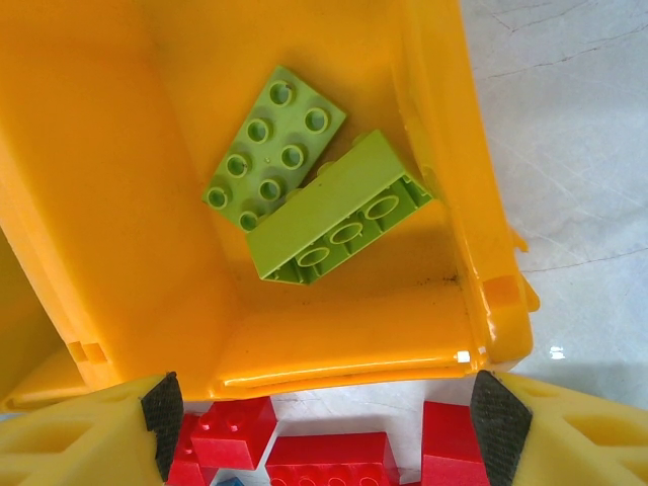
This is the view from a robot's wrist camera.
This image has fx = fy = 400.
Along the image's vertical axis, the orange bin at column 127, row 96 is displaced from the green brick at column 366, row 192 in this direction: up.
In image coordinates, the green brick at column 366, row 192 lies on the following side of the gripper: right.
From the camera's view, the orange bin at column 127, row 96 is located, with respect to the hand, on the left.
